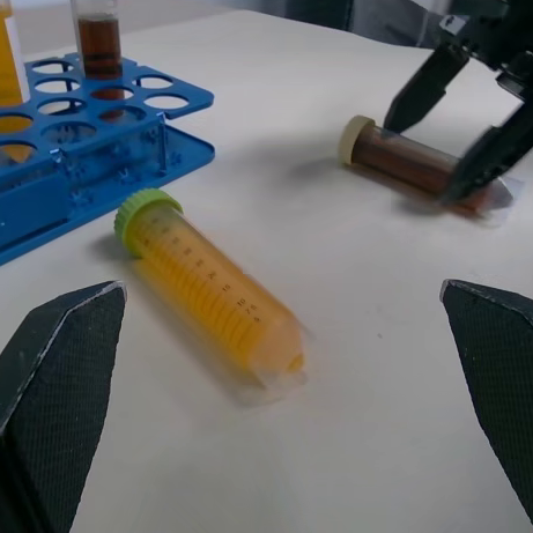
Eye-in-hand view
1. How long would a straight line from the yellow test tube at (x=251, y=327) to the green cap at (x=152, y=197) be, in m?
0.091 meters
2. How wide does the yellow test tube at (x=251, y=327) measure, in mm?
30 millimeters
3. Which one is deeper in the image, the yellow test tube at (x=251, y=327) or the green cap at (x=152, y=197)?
The green cap
